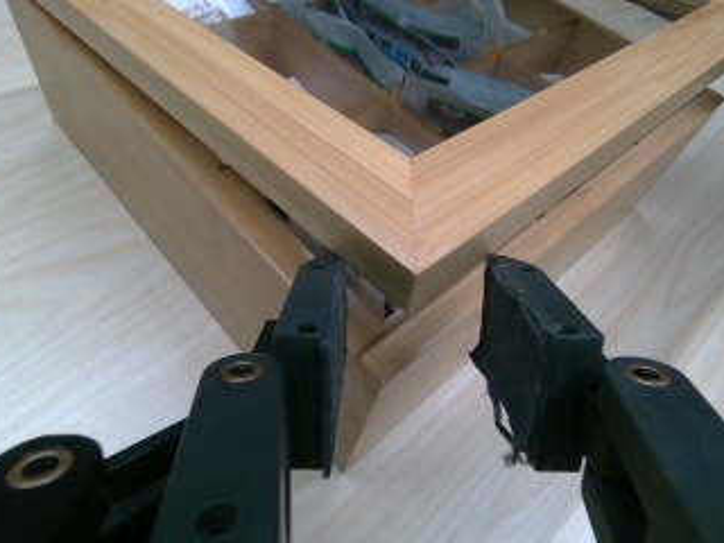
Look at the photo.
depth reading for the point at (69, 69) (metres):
0.191
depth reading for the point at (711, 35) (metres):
0.179
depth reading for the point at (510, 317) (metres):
0.083
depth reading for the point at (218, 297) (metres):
0.179
